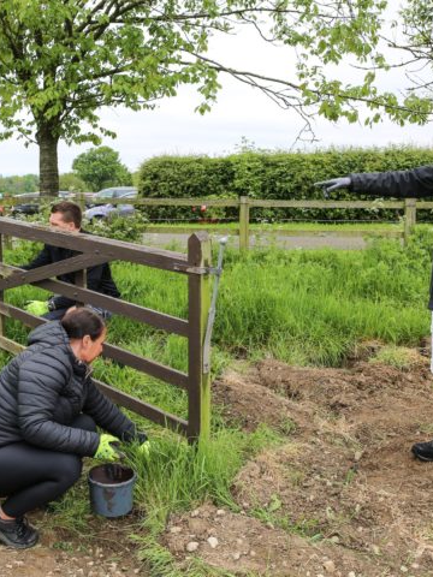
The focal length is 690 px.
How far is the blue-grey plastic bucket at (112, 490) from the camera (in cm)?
326.4
